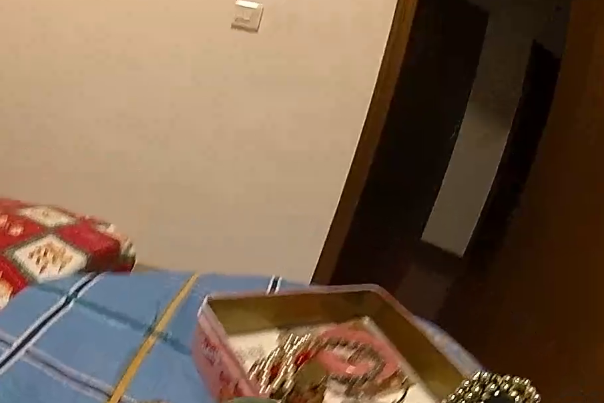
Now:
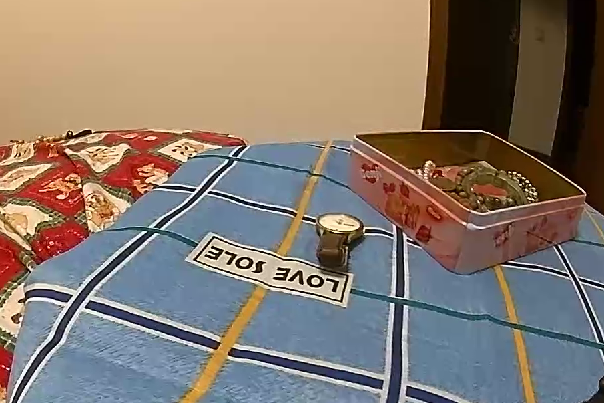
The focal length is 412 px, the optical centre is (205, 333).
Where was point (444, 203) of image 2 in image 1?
out of view
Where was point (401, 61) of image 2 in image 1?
[325, 155]
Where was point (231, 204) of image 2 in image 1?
[44, 374]
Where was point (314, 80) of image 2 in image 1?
[231, 160]
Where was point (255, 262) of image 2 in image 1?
out of view
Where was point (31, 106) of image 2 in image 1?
out of view
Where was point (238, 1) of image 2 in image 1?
[176, 64]
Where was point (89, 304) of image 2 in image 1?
out of view
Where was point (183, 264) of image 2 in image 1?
out of view
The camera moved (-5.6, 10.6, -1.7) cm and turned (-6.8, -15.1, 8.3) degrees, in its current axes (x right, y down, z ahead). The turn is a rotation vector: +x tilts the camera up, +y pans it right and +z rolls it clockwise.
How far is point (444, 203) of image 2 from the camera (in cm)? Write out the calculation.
Same point in image 1: out of view, so can't triangulate
Depth ≈ 23.5 cm
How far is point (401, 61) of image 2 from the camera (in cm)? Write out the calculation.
Same point in image 1: (325, 155)
Lens distortion: too large to triangulate
Depth ≈ 102.7 cm
